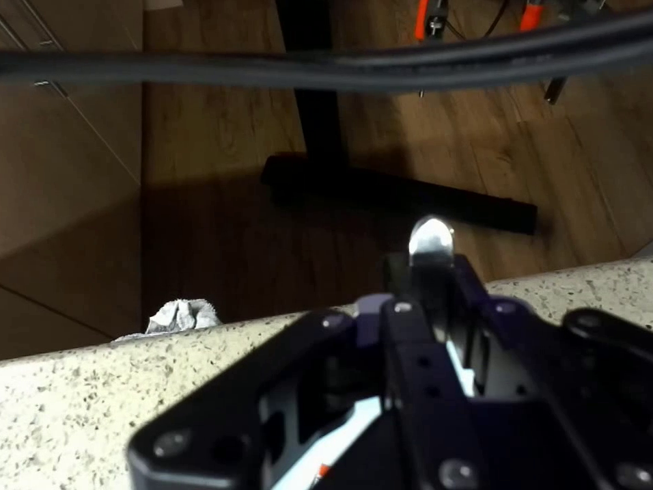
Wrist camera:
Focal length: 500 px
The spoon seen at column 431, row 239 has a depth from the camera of 16 cm.
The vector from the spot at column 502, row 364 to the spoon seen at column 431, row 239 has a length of 5 cm.
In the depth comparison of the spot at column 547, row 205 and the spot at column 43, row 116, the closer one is the spot at column 43, row 116.
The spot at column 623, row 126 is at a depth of 130 cm.
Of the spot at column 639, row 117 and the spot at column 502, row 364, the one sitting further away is the spot at column 639, row 117.
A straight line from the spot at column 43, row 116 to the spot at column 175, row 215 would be 48 cm long.
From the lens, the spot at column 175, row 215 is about 128 cm away.
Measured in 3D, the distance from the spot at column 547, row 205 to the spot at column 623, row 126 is 32 cm.
